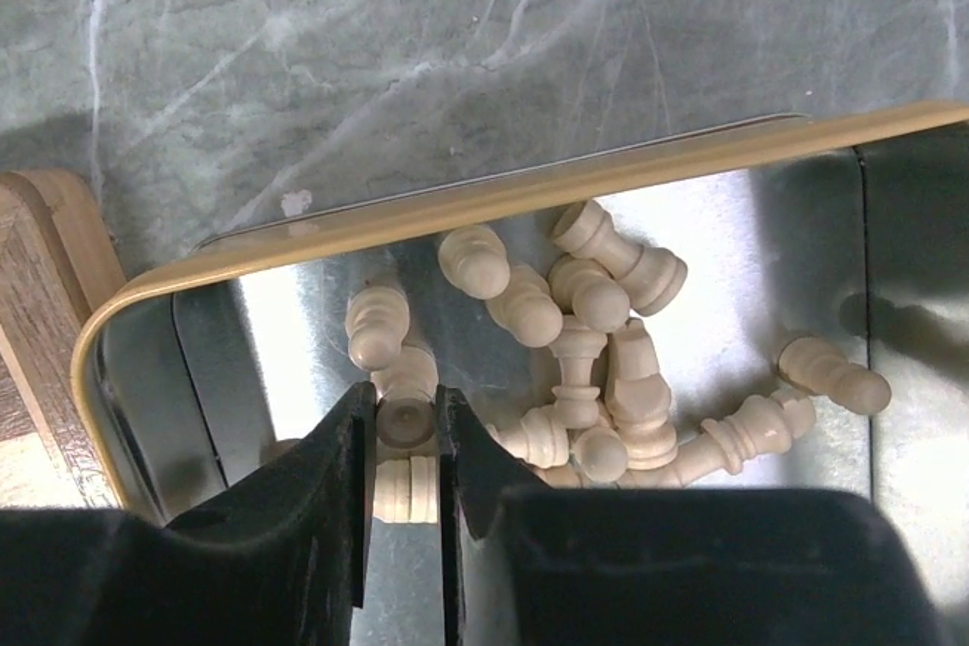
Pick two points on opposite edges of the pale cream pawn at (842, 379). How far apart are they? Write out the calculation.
Actual size ~ 2.8 cm
Opposite edges: (782, 349), (888, 402)
Size in pixels = sqrt((888 - 782)**2 + (402 - 349)**2) = 119 px
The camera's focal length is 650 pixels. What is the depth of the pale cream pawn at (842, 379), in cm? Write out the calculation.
Depth = focal length * actual size / size in pixels = 650 * 2.8 / 119 = 15.3 cm
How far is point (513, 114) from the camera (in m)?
0.160
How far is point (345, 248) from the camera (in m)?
0.111
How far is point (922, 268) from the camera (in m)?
0.151
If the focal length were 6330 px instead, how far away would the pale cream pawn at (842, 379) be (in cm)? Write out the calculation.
Depth = focal length * actual size / size in pixels = 6330 * 2.8 / 119 = 148.9 cm
